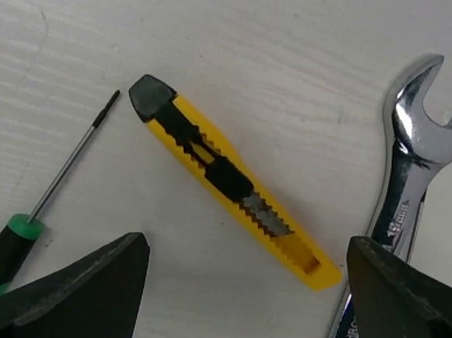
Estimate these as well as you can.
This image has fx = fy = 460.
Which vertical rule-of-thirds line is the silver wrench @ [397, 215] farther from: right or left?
left

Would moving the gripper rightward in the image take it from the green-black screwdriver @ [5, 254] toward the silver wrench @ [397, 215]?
yes

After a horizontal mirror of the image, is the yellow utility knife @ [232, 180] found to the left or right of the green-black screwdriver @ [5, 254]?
left

